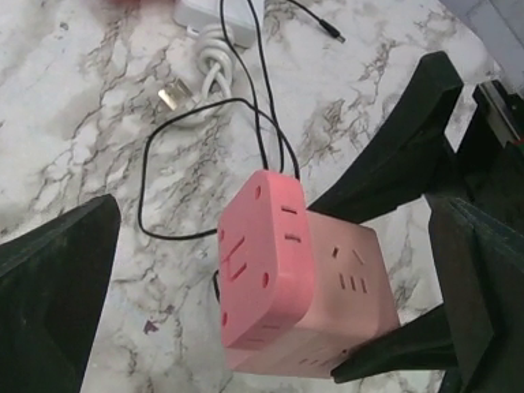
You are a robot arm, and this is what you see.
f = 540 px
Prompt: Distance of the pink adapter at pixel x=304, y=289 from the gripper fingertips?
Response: approx. 5.7 centimetres

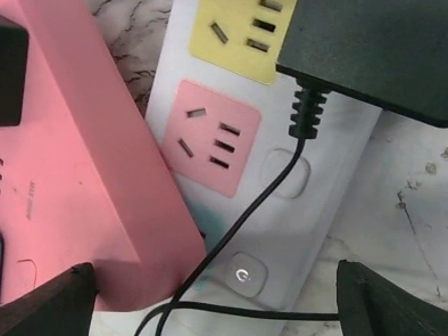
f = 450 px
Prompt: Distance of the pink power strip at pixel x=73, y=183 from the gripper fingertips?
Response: approx. 5.9 centimetres

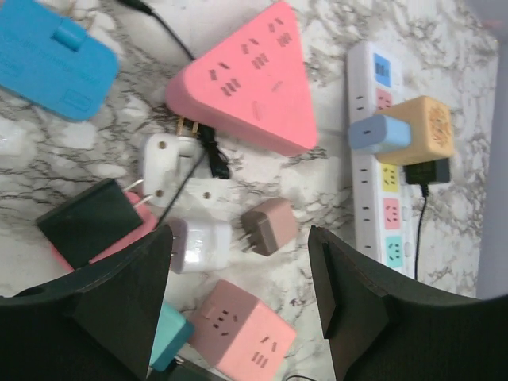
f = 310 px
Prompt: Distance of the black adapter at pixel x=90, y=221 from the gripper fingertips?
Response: approx. 9.6 centimetres

